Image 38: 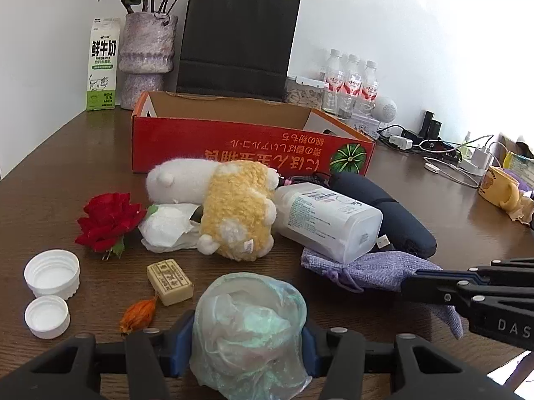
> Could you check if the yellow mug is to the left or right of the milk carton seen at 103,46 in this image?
right
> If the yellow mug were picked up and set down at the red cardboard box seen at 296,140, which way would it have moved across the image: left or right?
left
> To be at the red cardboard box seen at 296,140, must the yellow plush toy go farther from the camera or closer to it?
farther
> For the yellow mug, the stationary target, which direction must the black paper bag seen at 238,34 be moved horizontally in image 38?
right
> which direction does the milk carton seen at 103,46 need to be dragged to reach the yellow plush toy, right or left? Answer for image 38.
right
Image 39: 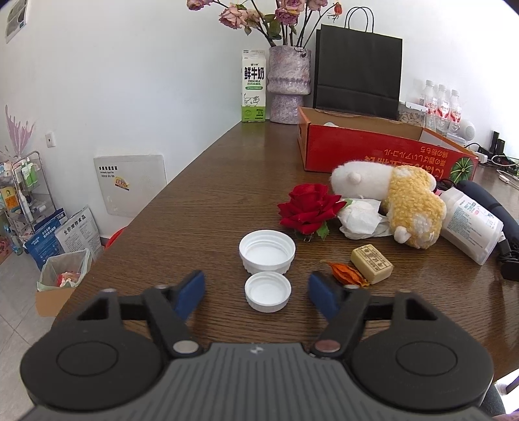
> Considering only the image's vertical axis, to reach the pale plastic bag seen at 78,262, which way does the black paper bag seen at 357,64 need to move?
down
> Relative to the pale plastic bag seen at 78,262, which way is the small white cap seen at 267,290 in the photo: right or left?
right
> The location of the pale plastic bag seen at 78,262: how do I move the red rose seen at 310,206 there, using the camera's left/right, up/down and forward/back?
left 79.2 cm, down 20.0 cm and forward 59.0 cm
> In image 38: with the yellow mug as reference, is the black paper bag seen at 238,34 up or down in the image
up
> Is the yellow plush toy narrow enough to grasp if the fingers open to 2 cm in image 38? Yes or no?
no
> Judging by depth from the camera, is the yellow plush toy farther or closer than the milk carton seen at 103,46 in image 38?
closer
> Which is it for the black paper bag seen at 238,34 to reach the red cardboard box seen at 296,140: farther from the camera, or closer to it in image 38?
closer
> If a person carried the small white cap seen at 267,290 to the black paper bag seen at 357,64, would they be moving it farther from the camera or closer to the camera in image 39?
farther
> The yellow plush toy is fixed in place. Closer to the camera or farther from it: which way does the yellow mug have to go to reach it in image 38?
closer
